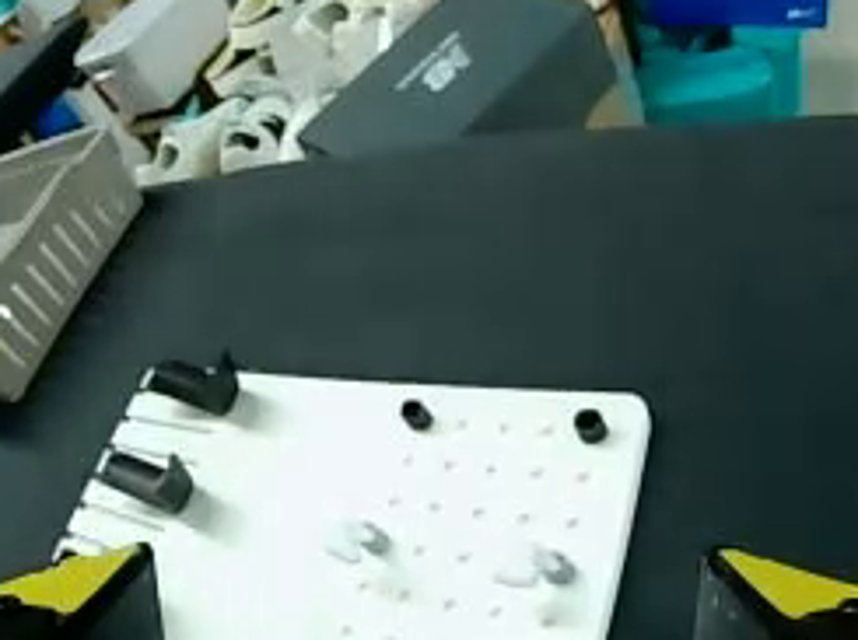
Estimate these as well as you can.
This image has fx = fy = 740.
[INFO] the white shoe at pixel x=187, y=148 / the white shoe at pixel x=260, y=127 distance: 13.3 cm
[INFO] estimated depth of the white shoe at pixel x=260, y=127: 97.4 cm
